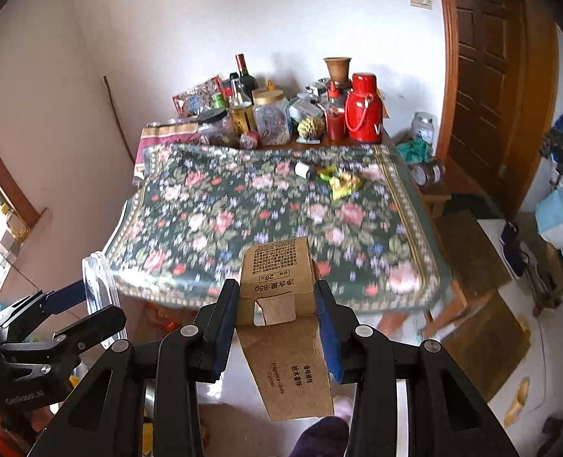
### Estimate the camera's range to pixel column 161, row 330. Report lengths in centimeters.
102.3

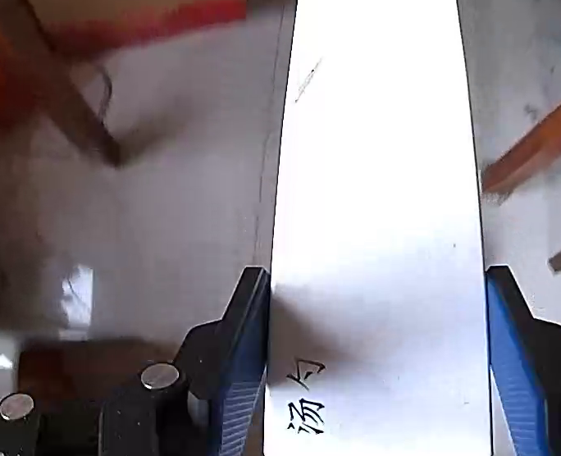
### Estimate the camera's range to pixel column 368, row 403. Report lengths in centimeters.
10.4

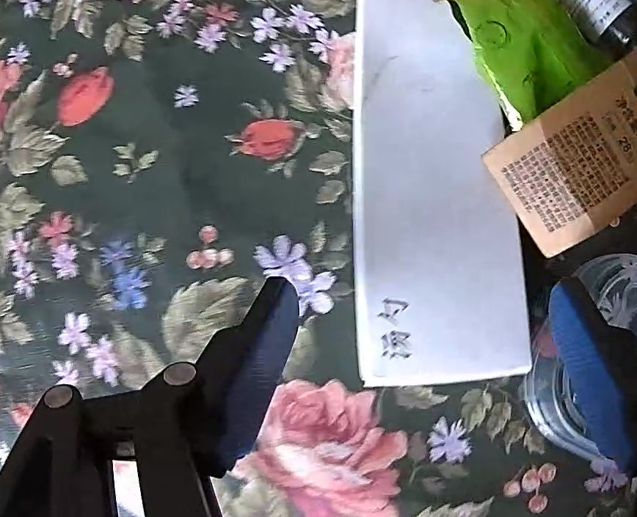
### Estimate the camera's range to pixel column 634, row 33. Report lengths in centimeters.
13.7

